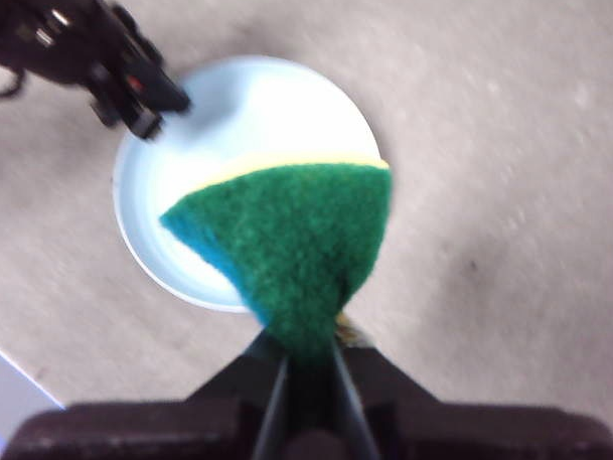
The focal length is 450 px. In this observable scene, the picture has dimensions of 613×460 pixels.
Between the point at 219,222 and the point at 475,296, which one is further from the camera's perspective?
the point at 475,296

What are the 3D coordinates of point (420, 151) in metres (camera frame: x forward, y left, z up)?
(0.377, -0.095, 0.065)

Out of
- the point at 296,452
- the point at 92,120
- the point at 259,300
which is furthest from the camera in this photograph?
the point at 92,120

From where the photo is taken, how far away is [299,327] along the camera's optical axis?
0.099m

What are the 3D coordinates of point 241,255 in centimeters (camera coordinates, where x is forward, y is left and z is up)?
(10.1, 1.5, -0.6)

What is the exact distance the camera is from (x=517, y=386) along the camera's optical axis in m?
0.313

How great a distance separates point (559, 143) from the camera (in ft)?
1.225

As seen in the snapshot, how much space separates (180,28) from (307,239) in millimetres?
400

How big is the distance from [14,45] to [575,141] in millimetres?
405

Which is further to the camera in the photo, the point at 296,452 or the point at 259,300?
the point at 259,300

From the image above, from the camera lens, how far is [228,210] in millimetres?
102

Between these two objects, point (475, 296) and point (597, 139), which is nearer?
point (475, 296)

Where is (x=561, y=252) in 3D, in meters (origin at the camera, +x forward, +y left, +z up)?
(0.343, -0.192, -0.017)

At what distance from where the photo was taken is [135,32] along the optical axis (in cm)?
31.2

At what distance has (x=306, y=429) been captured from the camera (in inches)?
3.89

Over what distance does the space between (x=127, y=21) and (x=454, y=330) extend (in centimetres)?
31.4

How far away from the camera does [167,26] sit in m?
0.432

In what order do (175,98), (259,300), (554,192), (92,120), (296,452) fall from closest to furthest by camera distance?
1. (296,452)
2. (259,300)
3. (175,98)
4. (554,192)
5. (92,120)

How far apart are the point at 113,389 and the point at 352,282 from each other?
28.4 cm

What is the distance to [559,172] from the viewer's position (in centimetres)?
36.5

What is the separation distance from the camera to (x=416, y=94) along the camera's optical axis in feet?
1.298

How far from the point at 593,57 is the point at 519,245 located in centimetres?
19.5

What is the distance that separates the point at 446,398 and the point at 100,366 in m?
0.247
